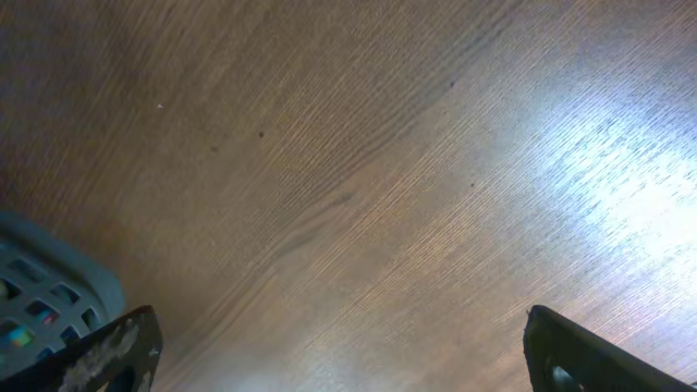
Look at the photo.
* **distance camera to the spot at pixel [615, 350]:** 0.069 m.
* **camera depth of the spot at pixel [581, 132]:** 0.262 m.
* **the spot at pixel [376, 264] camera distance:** 0.312 m.
